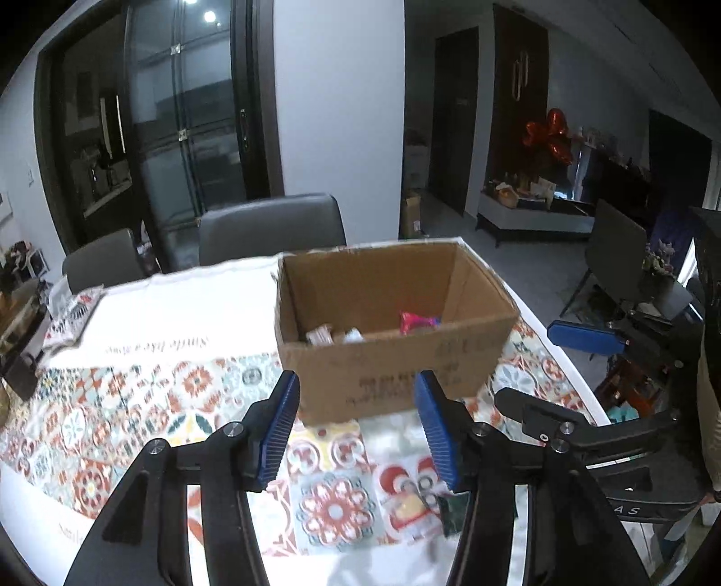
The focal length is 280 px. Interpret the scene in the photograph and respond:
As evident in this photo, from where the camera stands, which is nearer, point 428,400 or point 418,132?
point 428,400

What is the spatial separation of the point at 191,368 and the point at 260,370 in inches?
4.80

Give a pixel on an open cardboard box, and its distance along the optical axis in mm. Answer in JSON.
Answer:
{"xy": [397, 361], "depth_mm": 246}

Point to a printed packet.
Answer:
[75, 310]

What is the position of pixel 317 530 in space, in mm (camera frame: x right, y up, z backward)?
(-41, -233, -217)

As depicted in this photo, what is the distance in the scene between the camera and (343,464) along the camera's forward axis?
279 mm

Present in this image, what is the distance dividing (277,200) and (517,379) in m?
0.65

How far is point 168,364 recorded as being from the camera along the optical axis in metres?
0.38

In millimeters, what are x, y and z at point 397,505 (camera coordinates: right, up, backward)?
(42, -207, -234)

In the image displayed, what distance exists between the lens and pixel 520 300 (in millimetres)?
486

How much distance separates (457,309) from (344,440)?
9.27 inches

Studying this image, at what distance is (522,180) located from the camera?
6.840 feet

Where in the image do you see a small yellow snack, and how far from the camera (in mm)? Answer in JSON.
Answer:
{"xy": [410, 507], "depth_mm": 227}

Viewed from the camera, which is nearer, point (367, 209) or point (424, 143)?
point (367, 209)

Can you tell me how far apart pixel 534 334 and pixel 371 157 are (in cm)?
115.0

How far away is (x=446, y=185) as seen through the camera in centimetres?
293.8

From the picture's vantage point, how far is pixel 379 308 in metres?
0.40

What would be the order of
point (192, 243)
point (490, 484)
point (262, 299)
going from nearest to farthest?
point (490, 484) < point (262, 299) < point (192, 243)

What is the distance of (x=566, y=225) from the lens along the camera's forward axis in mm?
2143

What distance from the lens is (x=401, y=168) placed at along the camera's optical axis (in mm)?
1289
